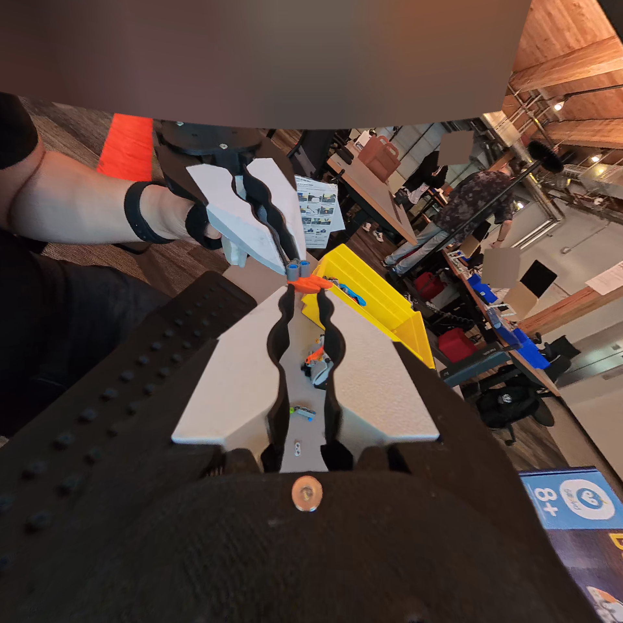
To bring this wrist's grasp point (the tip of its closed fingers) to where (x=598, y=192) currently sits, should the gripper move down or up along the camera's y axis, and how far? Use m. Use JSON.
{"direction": "up", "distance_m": 2.034}

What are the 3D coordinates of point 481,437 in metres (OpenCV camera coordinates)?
(0.041, 0.031, 0.064)

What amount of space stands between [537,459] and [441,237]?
277.3cm

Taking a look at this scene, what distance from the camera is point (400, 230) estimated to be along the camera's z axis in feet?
5.345

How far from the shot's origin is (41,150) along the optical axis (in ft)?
0.895

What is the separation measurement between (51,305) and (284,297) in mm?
365

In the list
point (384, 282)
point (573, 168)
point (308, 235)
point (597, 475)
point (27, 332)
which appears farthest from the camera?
point (573, 168)

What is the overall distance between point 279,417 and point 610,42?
5.626 m

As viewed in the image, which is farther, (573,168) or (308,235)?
(573,168)

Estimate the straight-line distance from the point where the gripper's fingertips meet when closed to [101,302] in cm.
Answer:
39.2

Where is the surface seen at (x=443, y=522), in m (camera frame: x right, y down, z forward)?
(0.023, 0.037, 0.046)

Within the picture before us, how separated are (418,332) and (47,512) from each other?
2.098ft

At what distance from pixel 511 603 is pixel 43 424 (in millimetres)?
283

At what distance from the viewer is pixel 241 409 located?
7.1 cm

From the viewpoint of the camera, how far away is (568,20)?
3.322 metres

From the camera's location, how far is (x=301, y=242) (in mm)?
163

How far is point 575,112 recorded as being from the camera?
4.624 meters

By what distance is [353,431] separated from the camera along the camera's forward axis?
0.069 m

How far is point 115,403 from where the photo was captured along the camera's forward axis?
23.1 cm

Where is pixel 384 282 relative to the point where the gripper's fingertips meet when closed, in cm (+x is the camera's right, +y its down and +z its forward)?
(18.7, -6.0, 51.4)

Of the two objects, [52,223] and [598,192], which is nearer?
[52,223]

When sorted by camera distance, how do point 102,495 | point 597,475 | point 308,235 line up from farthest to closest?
point 308,235 → point 597,475 → point 102,495

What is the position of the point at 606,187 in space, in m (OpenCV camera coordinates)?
(4.357, -1.830, 3.863)

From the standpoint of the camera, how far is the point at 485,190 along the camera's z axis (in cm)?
274.6

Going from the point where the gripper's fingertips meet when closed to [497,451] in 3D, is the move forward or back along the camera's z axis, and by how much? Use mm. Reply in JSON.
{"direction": "back", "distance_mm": 92}

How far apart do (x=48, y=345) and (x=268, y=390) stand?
371mm

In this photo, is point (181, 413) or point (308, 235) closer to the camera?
point (181, 413)
